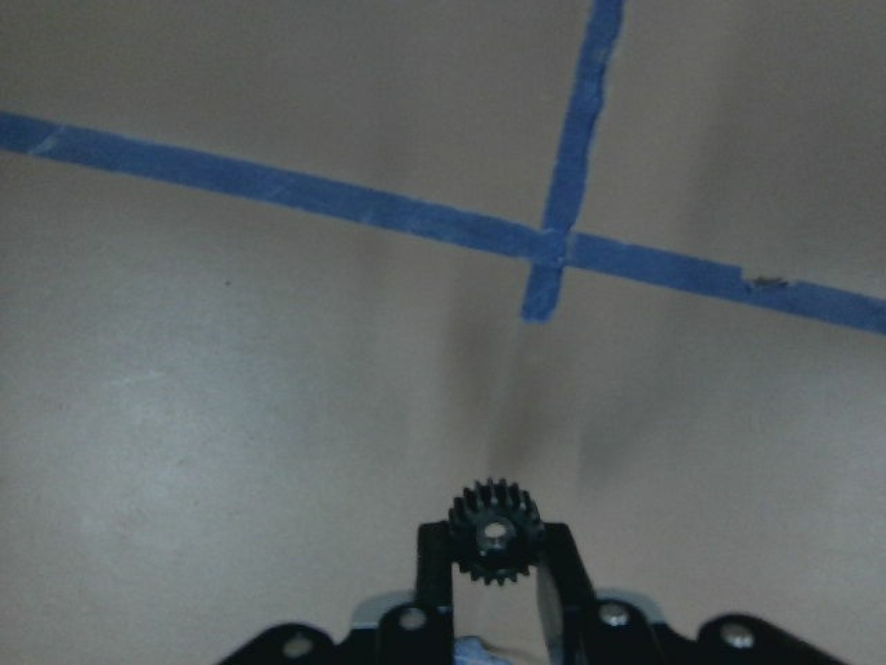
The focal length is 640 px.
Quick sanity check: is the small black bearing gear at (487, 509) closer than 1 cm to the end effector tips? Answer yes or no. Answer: no
